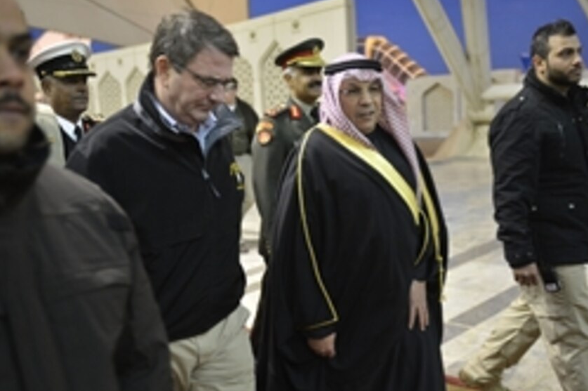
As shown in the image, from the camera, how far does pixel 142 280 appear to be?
125 centimetres

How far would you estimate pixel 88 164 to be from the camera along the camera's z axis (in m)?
1.97

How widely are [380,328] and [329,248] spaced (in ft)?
1.05

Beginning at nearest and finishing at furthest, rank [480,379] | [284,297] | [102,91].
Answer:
[284,297] < [480,379] < [102,91]

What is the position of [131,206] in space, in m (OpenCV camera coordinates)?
(-0.45, 0.03, 1.99)

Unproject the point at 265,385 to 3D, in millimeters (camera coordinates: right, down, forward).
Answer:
(-108, 714, 2676)

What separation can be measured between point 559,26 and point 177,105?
1.63 meters

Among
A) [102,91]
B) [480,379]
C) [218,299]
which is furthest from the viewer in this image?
[102,91]

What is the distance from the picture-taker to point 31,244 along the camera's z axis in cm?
105

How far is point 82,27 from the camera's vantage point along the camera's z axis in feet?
60.5

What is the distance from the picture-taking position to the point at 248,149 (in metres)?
5.77

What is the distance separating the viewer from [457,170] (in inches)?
491

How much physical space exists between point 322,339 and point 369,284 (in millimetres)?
242

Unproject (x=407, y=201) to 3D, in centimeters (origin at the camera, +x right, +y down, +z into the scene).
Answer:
(38, 2, 242)

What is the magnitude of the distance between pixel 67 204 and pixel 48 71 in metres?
2.00

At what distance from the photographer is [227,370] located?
2139mm

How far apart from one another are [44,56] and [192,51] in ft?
4.00

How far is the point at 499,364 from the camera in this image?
319 cm

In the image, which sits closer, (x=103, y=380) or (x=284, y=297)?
(x=103, y=380)

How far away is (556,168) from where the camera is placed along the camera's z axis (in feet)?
9.09

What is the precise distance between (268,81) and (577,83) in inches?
295

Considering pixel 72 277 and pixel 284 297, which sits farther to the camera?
pixel 284 297

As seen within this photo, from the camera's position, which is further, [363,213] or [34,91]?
[363,213]
